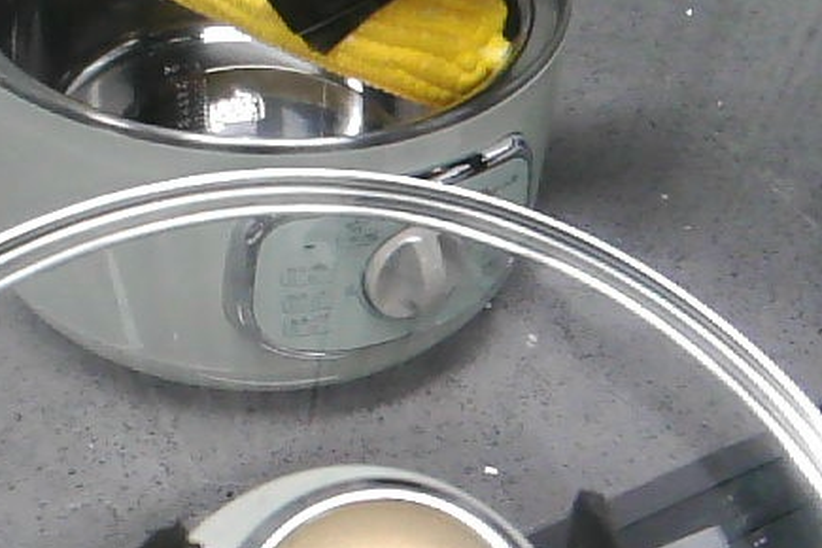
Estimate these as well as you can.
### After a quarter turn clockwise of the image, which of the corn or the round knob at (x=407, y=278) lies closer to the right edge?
the corn

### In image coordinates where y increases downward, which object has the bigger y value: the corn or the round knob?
the round knob

